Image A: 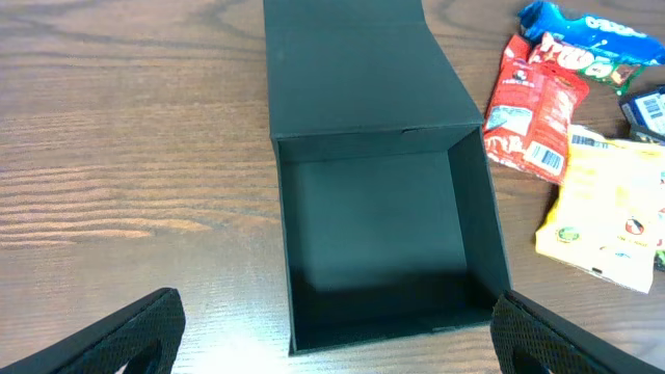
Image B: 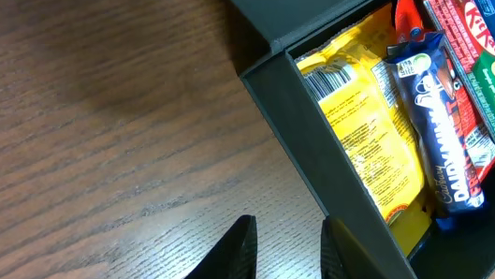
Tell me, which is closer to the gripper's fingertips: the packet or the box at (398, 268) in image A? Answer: The box.
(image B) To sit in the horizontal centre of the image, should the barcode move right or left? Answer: Left.
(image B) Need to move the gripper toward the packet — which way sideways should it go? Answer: Right.
